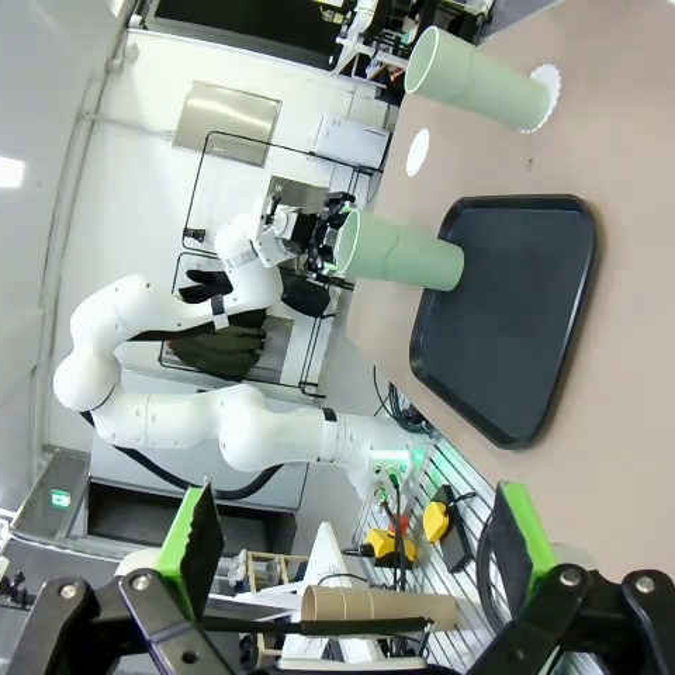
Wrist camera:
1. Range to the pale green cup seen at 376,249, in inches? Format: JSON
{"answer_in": 24.5}
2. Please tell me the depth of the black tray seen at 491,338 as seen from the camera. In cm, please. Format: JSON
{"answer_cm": 57.7}
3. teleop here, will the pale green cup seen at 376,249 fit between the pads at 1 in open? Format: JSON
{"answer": false}
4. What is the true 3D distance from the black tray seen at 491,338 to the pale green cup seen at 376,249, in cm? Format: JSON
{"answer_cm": 17.7}
